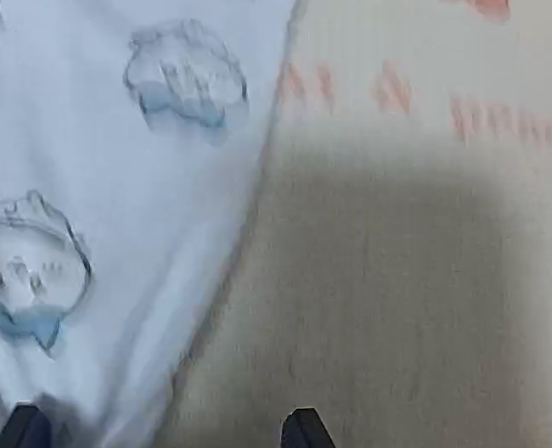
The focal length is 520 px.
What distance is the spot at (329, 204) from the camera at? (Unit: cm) around 15.2 centimeters
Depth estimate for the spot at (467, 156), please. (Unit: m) around 0.174 meters
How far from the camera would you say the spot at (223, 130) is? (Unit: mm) around 149 millimeters
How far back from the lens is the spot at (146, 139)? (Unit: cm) around 14.1 centimeters
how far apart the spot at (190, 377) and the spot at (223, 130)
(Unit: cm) around 7.0 centimeters
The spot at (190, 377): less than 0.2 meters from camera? yes
